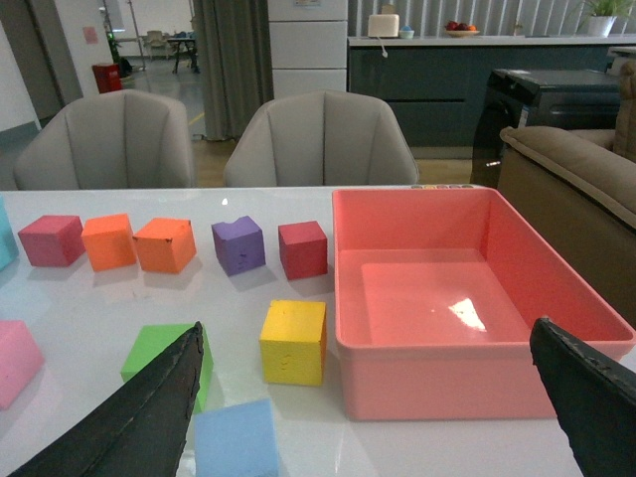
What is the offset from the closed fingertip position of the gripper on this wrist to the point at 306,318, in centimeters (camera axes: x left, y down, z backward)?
(2.0, 5.4, -30.2)

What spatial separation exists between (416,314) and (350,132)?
0.679m

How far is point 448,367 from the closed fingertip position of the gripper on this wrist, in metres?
0.256

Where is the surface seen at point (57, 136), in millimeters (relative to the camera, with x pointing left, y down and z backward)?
(697, -285, -1044)

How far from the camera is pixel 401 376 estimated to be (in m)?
0.329

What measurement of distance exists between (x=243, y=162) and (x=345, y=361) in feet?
2.465

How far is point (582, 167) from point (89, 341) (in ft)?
4.612

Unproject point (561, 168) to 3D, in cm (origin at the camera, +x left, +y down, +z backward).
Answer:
(-83.0, -25.6, -133.9)

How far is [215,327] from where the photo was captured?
48.9 cm

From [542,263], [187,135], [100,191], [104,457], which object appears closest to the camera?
[104,457]

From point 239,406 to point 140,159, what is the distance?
3.135ft

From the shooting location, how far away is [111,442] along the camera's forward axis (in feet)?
0.210

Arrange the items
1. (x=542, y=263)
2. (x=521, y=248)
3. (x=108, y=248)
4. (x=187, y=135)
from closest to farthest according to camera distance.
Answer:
(x=542, y=263)
(x=521, y=248)
(x=108, y=248)
(x=187, y=135)

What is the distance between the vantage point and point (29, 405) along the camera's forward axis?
0.392m

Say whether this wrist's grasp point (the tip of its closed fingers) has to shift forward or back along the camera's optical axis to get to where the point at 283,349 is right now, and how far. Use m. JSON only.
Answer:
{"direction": "forward", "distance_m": 0.282}

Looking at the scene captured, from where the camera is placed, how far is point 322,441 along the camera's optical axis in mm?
356

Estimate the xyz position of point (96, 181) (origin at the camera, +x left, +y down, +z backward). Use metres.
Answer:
(0.627, -0.176, -1.110)

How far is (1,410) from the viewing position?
387 millimetres

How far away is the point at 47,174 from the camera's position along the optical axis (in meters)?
1.043

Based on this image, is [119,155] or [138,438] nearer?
[138,438]

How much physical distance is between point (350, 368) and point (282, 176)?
2.668 feet

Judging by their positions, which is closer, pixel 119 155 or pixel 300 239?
pixel 300 239

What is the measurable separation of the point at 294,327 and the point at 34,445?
0.844 ft

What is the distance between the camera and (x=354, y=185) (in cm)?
107.4

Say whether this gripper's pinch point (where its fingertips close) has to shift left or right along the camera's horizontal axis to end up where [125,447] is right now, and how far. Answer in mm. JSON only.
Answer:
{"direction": "left", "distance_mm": 41}

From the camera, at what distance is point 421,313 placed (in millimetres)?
502

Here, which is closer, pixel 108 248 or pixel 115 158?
pixel 108 248
